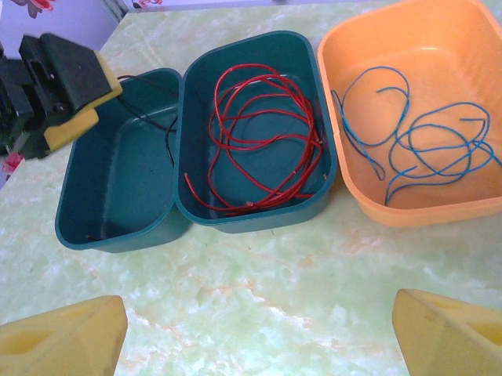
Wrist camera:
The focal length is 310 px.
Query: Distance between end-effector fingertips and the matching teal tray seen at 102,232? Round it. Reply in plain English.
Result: It's 37 cm.
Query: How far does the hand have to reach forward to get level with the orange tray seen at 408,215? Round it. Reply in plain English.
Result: About 13 cm, forward only.
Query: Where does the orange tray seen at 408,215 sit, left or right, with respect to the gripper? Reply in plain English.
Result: The answer is right.
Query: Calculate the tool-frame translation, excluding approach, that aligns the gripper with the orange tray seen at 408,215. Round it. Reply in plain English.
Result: The gripper should go 12 cm right and 4 cm down.
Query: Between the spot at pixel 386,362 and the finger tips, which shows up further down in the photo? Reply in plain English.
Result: The spot at pixel 386,362 is further down in the photo.
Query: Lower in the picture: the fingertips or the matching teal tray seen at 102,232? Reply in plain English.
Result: In the picture, the fingertips appear lower than the matching teal tray seen at 102,232.
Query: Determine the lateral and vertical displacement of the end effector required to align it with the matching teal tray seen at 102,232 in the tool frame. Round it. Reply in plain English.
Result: Shift 20 cm left and 15 cm down.
